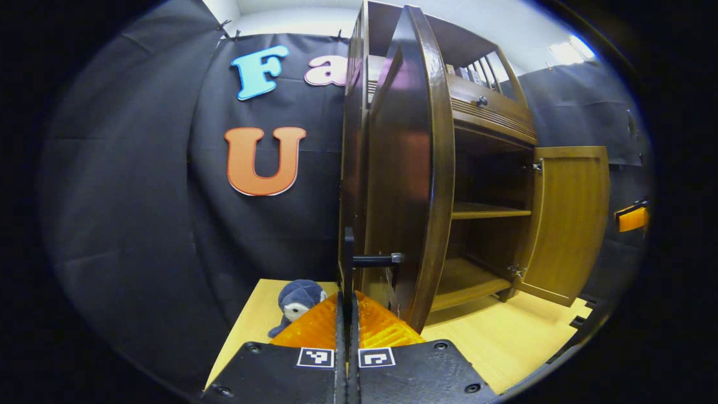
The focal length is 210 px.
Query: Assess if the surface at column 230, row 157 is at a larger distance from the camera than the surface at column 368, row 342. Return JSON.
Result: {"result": true}
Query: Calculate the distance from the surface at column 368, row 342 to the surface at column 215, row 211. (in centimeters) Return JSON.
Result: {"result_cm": 81.5}
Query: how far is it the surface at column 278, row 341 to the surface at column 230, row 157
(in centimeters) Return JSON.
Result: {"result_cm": 79.5}
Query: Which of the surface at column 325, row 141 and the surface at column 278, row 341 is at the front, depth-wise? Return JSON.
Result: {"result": "surface at column 278, row 341"}
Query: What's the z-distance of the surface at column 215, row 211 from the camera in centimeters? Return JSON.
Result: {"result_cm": 66.3}
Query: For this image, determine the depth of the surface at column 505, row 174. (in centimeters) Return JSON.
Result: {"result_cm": 59.4}
